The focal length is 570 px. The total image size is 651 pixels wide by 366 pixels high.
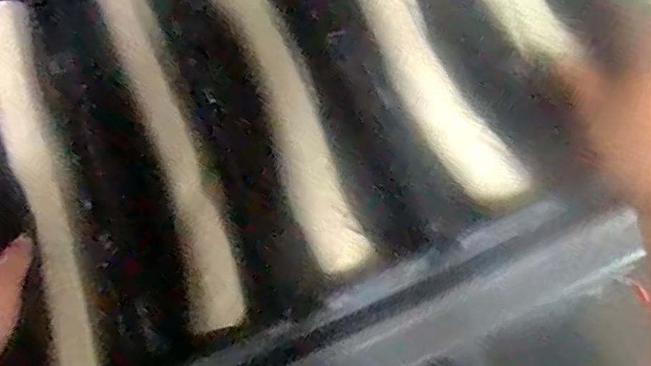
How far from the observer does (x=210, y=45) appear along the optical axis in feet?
1.571

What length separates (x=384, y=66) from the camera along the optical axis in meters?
0.485

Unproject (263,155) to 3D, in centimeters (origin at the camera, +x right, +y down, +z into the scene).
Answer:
(-5.0, -2.3, 45.9)

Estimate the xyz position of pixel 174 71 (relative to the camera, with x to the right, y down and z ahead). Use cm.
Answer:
(-13.1, -9.7, 48.6)

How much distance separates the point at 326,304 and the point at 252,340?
59 millimetres

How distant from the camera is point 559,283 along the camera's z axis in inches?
27.50

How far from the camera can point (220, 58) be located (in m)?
0.478

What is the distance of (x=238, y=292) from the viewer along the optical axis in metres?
0.415

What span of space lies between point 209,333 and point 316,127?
0.180 meters

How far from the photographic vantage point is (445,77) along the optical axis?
1.583 feet

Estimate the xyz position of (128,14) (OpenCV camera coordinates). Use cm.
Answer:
(-18.0, -15.4, 50.9)

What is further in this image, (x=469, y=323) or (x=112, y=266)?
(x=469, y=323)

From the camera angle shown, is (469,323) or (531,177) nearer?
(531,177)

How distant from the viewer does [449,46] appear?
0.499 metres

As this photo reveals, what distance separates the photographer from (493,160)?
450 millimetres

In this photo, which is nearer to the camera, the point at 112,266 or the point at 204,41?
the point at 112,266

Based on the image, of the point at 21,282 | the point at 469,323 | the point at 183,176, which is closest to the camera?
the point at 21,282

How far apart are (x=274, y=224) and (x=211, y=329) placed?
0.288ft

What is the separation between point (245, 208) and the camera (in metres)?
0.440

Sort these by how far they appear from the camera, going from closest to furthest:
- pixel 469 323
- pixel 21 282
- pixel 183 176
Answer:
1. pixel 21 282
2. pixel 183 176
3. pixel 469 323

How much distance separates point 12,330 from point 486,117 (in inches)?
15.21

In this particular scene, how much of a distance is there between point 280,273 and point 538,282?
1.324ft
